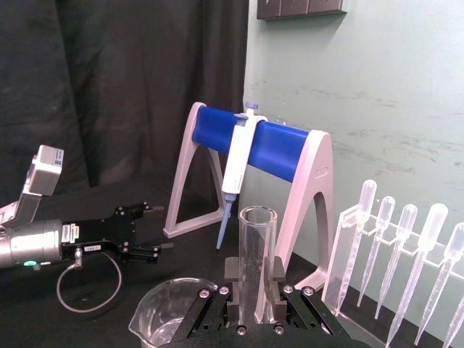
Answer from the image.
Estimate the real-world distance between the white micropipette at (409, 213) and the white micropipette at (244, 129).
roughly 22.8 cm
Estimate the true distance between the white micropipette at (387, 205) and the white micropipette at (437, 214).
roughly 4.8 cm
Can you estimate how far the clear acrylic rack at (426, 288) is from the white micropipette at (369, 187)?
roughly 55.0 cm
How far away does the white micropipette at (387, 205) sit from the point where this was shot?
roughly 31.0 cm
